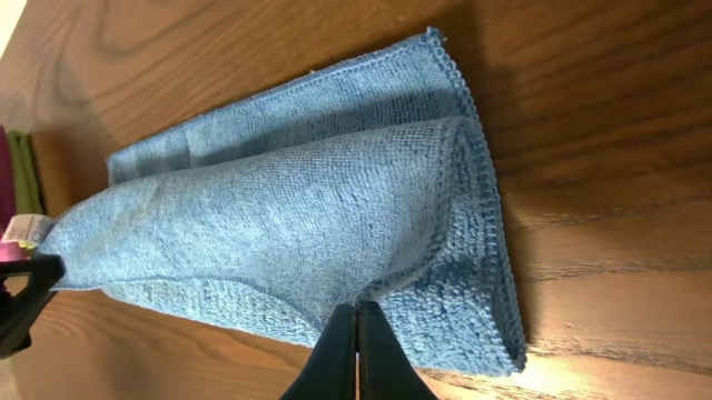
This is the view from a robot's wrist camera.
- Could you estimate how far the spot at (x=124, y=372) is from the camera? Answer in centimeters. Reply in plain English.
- The spot at (x=124, y=372) is at a depth of 34.9 centimeters.
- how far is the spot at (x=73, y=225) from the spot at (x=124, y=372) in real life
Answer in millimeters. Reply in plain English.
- The estimated distance from the spot at (x=73, y=225) to the spot at (x=124, y=372) is 176 millimeters.
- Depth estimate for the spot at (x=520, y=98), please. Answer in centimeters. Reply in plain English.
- In this image, the depth of the spot at (x=520, y=98) is roughly 11.1 centimeters.
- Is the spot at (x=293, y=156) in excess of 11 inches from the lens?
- No
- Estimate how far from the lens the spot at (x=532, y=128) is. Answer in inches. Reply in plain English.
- From the viewpoint of this photo, the spot at (x=532, y=128) is 4.3 inches away.
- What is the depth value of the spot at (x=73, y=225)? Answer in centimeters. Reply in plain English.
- The distance between the lens and the spot at (x=73, y=225) is 26.0 centimeters.
